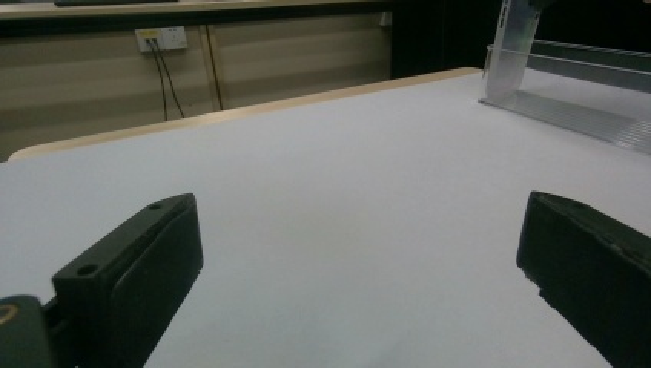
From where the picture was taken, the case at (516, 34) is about 43 centimetres away.
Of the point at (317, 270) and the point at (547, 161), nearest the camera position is the point at (317, 270).
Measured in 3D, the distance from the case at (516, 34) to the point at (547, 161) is 21 centimetres.
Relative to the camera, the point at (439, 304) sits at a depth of 18 centimetres.
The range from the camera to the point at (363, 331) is 17 centimetres.
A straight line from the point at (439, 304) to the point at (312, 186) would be 14 centimetres long.
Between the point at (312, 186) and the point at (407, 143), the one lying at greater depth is the point at (407, 143).
